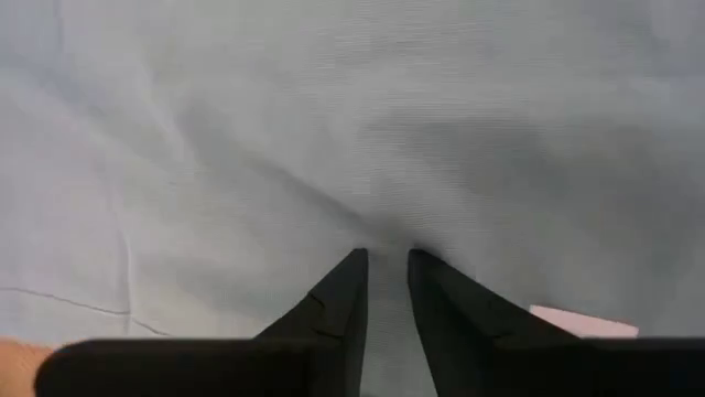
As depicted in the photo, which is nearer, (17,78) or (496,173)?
(496,173)

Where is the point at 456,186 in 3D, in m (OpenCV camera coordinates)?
(0.029, -0.004, 0.100)

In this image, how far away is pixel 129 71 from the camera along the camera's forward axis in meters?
0.125

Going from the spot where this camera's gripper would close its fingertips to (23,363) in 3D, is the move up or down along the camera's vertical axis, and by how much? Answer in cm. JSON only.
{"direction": "down", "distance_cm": 6.8}

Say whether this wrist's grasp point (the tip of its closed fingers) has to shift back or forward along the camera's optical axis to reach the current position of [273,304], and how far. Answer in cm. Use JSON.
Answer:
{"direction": "forward", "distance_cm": 2.0}

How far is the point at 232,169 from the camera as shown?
0.396 feet

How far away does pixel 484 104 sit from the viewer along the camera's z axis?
9.3cm

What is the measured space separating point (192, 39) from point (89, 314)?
136mm

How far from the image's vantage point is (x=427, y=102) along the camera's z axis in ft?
0.317

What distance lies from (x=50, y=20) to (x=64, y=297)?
0.120 m

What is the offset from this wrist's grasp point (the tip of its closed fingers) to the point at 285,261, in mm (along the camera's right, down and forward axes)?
(-34, 3, 14)

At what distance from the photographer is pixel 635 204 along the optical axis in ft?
0.286

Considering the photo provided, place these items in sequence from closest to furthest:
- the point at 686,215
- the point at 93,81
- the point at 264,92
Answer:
the point at 686,215 → the point at 264,92 → the point at 93,81

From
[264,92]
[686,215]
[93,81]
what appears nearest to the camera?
[686,215]

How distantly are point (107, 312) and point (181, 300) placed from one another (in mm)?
46

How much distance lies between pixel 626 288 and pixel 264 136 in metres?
0.111

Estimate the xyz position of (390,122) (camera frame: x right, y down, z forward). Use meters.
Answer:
(0.010, -0.022, 0.101)

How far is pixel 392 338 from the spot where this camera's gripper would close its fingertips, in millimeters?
28

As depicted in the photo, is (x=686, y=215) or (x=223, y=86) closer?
(x=686, y=215)

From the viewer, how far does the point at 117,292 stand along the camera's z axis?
154 millimetres

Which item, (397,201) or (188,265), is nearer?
(397,201)

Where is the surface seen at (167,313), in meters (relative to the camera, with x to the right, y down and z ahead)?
(-0.078, 0.048, 0.148)

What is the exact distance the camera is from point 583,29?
8.2 centimetres

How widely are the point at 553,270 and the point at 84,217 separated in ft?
0.582

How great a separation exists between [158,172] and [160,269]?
0.132 feet

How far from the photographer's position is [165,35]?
0.384 feet

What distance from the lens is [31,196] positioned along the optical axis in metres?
0.157
